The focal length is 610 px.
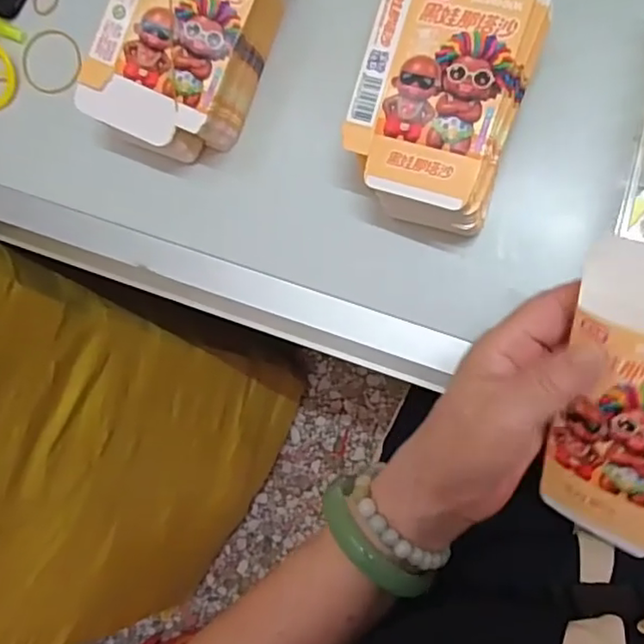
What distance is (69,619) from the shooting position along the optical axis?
2.683 feet

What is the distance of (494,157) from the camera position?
342mm

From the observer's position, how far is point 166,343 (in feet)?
2.41

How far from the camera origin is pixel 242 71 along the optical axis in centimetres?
40.5

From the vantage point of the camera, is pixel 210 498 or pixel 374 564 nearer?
pixel 374 564

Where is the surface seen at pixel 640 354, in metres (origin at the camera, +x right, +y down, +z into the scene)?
(0.139, 0.014, 0.253)

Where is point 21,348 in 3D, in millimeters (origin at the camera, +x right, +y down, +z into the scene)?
(-261, 25, 569)

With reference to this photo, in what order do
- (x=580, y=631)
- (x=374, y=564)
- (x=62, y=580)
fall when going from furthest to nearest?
(x=62, y=580) → (x=374, y=564) → (x=580, y=631)

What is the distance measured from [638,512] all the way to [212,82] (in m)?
0.34

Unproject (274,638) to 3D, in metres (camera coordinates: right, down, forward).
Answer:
(-0.024, 0.163, 0.311)

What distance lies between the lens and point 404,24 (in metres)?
0.35

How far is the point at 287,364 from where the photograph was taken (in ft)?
3.40

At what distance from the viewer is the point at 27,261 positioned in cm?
55.6

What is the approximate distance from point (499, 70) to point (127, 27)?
0.23 metres

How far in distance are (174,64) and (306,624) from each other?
0.33 metres

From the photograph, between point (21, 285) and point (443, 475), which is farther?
point (21, 285)

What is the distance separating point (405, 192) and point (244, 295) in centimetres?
16.8

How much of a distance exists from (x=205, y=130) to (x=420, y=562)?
0.29m

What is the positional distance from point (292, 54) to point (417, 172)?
19.1cm

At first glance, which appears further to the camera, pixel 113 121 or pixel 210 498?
pixel 210 498

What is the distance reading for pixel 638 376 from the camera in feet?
0.84

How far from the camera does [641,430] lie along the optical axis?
264mm

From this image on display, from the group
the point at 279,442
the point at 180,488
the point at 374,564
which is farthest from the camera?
the point at 279,442
